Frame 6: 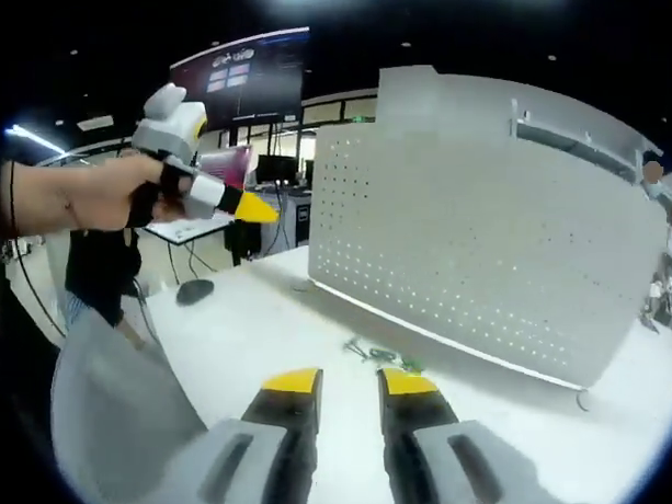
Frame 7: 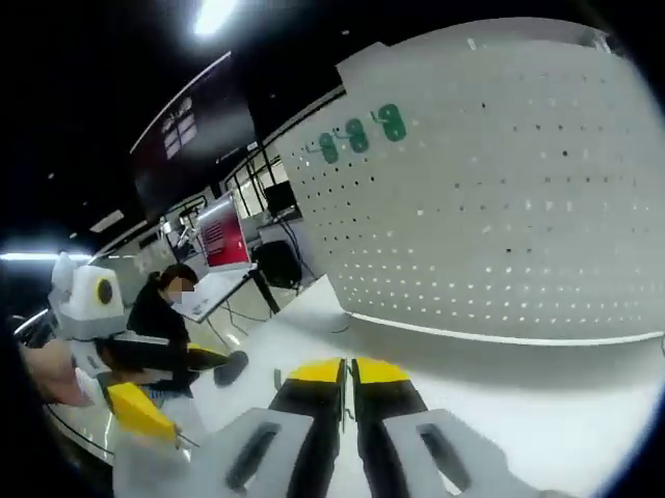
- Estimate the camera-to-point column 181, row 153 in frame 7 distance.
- About 48.2cm from the camera.
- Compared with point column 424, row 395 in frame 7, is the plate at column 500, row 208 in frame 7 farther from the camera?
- no
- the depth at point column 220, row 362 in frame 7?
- Close to 18.8cm.
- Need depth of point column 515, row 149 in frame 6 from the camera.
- The depth is 23.3cm.
